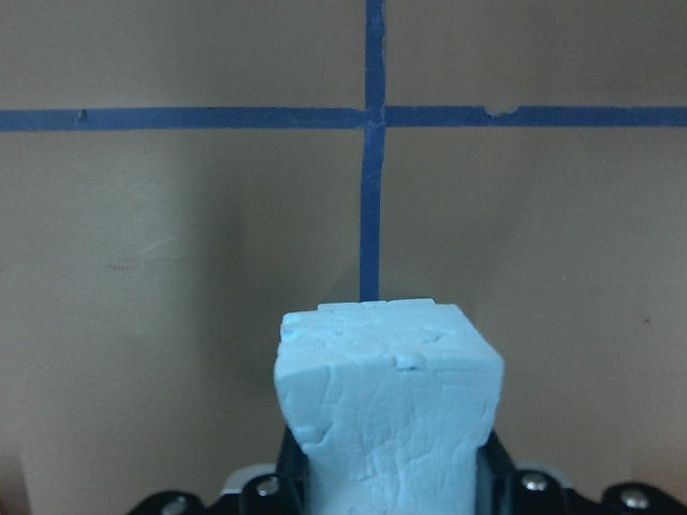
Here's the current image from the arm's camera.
<question>Camera-to-held block seen at [385, 420] range?</question>
<answer>About 0.152 metres.</answer>
<question>what is distance of the spot at pixel [550, 119] to the camera</question>
<answer>About 0.243 metres.</answer>
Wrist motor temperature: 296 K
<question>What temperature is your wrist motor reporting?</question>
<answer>296 K</answer>
<question>how far away is the spot at pixel [432, 291] from the held block seen at [385, 420]</question>
<answer>About 0.117 metres.</answer>
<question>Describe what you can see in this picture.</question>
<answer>A pale bluish-white block with a creased surface is held in my black gripper above a plain brownish-grey surface marked with crossing strips of blue tape.</answer>
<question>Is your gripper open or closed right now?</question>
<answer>My gripper is closed on a pale block.</answer>
